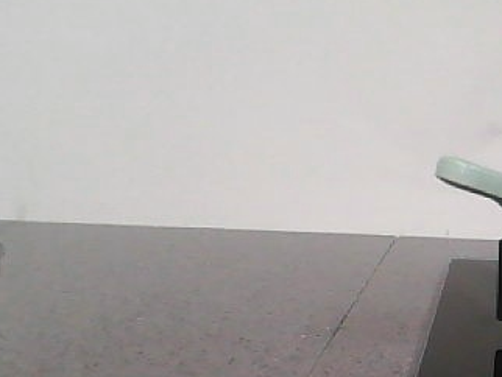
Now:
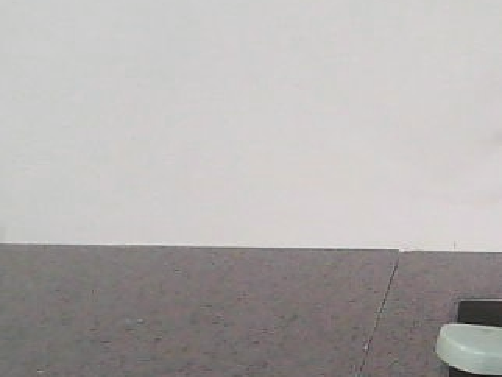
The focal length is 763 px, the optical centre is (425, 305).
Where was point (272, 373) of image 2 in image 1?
[275, 296]
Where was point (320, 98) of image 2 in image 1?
[331, 88]
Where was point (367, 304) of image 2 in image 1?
[365, 263]
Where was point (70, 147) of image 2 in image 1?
[100, 129]
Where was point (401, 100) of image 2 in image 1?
[404, 91]
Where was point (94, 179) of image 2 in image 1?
[118, 161]
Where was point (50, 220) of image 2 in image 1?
[72, 200]
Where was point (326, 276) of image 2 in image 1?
[327, 247]
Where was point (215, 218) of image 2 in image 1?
[227, 201]
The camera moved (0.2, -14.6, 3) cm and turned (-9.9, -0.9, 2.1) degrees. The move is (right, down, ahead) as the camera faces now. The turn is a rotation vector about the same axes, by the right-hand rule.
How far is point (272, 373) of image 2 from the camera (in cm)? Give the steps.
Match in image 1: (275, 296)
Lens distortion: small
Corrected for the turn = (275, 296) rotated by (9.9, 0.9, -2.1) degrees = (282, 168)
Parallax in y = 168 - 373 = -205 px
Pixels from centre = 168 - 305 = -137 px
Depth = (focal length * move down - pixels from centre * move ahead) / parallax = (763 * (-14.6) - (-137) * 3) / (-205) = (-11139.8 - (-411)) / (-205) = -10728.8 / (-205) = 52.3 cm
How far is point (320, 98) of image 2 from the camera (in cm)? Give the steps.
Match in image 1: (331, 88)
Lens distortion: small
Corrected for the turn = (331, 88) rotated by (9.9, 0.9, -2.1) degrees = (326, -59)
Parallax in y = -59 - 98 = -157 px
Pixels from centre = -59 - 305 = -364 px
Depth = (focal length * move down - pixels from centre * move ahead) / parallax = (763 * (-14.6) - (-364) * 3) / (-157) = (-11139.8 - (-1092)) / (-157) = -10047.8 / (-157) = 64.0 cm
